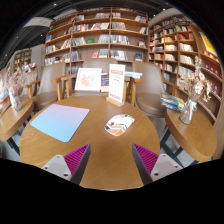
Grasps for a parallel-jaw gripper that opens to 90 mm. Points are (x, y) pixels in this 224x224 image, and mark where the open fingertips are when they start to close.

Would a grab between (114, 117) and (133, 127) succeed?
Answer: Yes

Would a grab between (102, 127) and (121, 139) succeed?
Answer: No

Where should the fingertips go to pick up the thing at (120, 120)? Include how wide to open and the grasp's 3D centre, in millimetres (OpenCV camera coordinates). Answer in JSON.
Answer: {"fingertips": [[105, 124], [124, 134]], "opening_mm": 80, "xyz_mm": [8, 60, 298]}

